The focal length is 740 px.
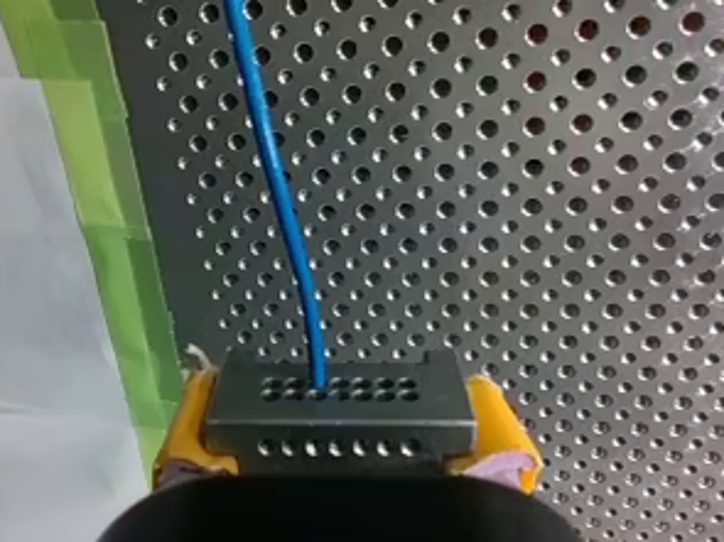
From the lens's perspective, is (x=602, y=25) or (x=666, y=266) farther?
(x=666, y=266)

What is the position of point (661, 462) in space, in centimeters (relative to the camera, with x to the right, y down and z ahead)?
(17.2, 11.0, 43.2)

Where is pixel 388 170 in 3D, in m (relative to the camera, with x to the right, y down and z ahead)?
(0.013, -0.049, 0.360)

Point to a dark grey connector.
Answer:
(342, 408)

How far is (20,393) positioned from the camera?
19.64 inches

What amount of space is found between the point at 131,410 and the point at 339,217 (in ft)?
0.694

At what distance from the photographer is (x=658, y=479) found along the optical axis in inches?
17.30

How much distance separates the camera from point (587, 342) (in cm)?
39.5

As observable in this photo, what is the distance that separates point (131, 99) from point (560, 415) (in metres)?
0.288

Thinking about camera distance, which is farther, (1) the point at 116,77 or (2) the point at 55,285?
(2) the point at 55,285

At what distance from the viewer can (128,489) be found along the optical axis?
527 millimetres

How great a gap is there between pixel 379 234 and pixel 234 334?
11.3cm

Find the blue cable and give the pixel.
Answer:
[281,187]

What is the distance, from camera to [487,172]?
14.02 inches

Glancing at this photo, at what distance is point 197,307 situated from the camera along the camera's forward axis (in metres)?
0.424

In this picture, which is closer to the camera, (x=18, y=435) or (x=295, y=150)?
(x=295, y=150)

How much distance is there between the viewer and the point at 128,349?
45.0 cm

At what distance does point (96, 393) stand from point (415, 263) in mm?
240

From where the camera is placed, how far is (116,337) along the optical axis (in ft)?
1.462
